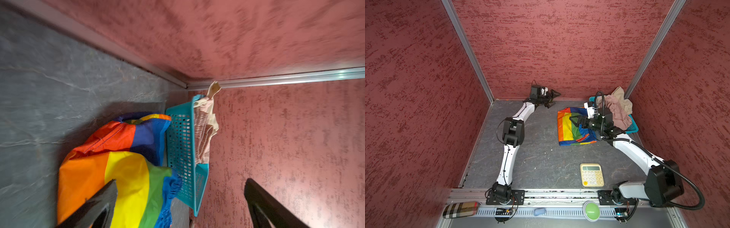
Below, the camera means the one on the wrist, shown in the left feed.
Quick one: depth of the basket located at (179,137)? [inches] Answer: 15.8
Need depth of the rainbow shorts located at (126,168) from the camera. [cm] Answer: 22.0
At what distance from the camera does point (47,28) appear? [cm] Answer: 15.1
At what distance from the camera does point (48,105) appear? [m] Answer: 0.152
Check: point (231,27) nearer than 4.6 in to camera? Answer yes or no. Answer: No.
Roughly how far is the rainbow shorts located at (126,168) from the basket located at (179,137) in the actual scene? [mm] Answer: 201
